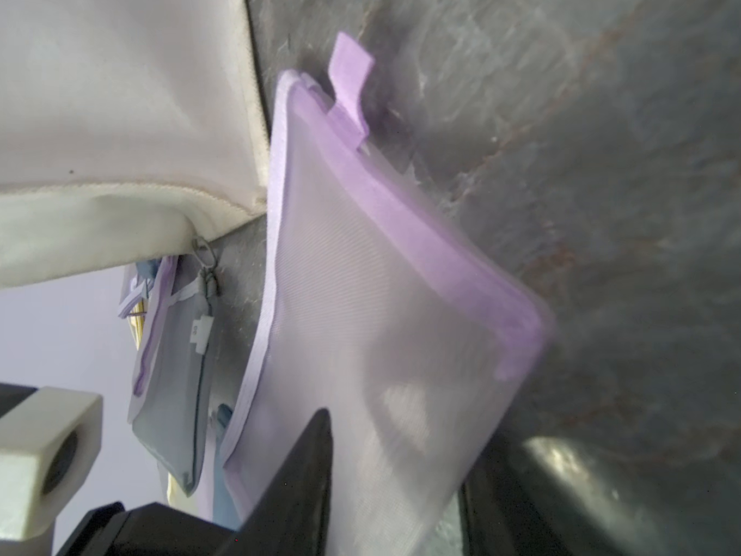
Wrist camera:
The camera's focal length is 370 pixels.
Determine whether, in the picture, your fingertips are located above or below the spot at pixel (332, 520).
above

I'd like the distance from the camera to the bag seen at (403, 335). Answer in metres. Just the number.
0.100

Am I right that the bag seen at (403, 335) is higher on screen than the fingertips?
yes

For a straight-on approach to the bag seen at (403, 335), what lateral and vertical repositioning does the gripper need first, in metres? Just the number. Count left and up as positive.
(-0.002, 0.018)

